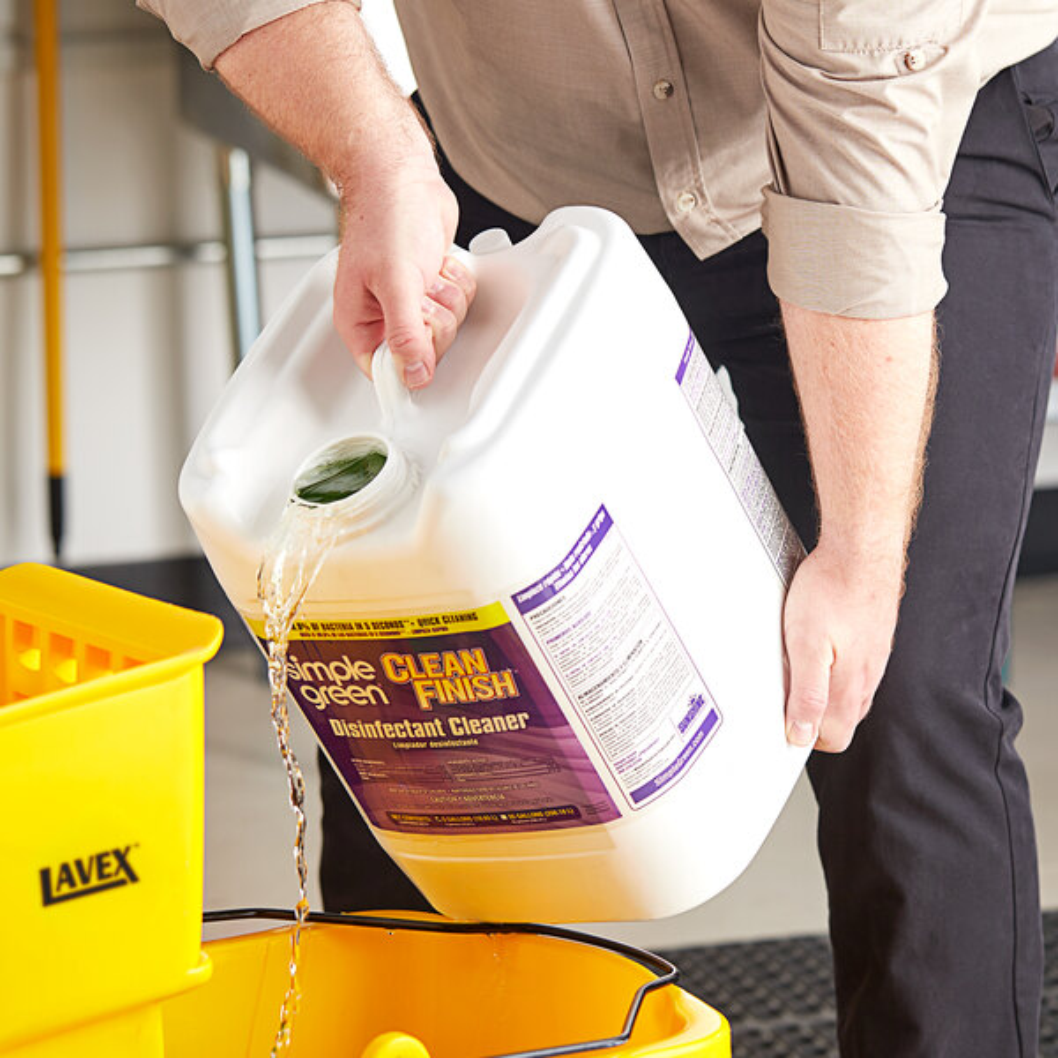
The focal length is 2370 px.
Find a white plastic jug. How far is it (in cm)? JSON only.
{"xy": [529, 582], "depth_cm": 133.8}
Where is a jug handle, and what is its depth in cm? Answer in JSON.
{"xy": [392, 378], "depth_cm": 143.9}
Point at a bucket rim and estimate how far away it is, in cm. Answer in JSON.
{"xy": [528, 930], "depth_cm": 147.3}
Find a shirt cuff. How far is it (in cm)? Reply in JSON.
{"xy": [854, 258], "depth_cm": 146.8}
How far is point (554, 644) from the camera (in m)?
1.35
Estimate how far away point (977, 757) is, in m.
1.62
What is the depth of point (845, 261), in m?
1.47
